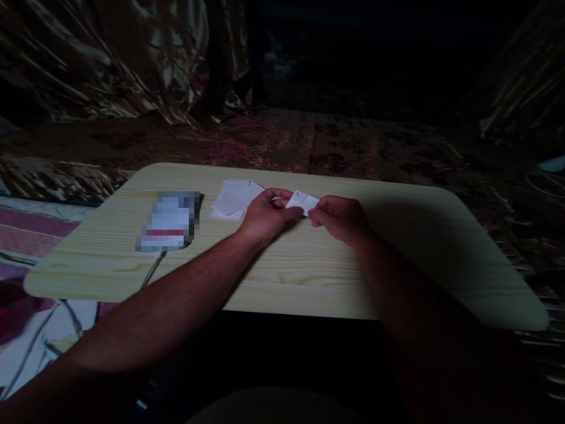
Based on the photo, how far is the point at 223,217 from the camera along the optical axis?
0.367 m

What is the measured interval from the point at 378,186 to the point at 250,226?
1.188 feet

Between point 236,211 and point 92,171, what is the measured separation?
0.780 metres

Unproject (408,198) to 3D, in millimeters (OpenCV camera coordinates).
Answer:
(289, -42, 419)

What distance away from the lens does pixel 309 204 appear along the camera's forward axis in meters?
0.307

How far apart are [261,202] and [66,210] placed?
36.74 inches

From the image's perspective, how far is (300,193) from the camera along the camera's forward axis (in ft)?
0.997

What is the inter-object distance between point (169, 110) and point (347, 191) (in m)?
1.045

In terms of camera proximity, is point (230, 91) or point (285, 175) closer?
point (285, 175)

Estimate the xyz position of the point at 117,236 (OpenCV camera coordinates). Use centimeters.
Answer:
(-26.9, 5.3, 31.2)

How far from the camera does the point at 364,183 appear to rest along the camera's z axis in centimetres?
46.4

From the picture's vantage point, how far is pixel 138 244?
1.013 feet

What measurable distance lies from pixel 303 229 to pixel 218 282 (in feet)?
0.612

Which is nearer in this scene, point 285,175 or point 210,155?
point 285,175

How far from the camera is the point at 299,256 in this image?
320 mm

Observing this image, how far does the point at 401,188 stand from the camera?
457 millimetres

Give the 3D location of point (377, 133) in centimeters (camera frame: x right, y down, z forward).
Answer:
(56.4, -62.1, 109.6)

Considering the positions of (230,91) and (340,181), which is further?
(230,91)

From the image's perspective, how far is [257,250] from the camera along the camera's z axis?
0.288 meters

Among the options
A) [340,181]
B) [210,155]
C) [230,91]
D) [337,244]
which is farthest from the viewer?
[230,91]

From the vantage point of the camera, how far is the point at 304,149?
912mm

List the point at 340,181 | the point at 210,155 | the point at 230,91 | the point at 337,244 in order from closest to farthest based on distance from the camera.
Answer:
the point at 337,244, the point at 340,181, the point at 210,155, the point at 230,91

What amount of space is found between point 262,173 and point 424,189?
419 mm
